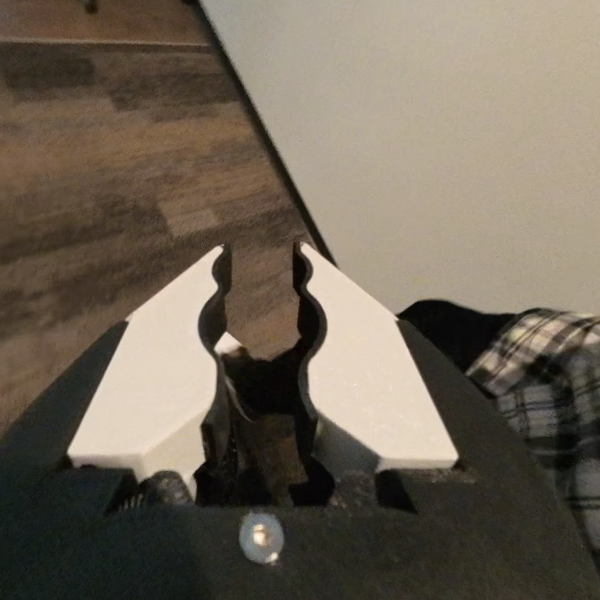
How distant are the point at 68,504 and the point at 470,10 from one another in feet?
3.607

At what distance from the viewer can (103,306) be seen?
0.981 metres

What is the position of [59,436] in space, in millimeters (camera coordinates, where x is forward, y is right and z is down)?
(63, -44, 25)

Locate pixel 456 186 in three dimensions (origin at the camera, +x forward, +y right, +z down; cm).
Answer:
(98.8, 40.0, -30.4)

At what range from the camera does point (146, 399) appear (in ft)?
0.233

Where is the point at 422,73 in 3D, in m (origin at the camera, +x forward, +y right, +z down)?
(0.938, 0.304, -0.581)

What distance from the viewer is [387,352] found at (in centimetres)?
8.7

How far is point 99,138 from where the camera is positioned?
3.625 feet

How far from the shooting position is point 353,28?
1.024 metres

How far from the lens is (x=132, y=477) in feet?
0.198

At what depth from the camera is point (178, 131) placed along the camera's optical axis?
127.4cm

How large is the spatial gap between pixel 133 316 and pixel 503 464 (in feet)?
0.281

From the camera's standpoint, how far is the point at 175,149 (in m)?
1.247

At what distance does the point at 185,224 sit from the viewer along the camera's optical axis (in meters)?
1.192

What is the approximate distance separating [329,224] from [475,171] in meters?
0.544

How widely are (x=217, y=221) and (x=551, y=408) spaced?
114.2 cm
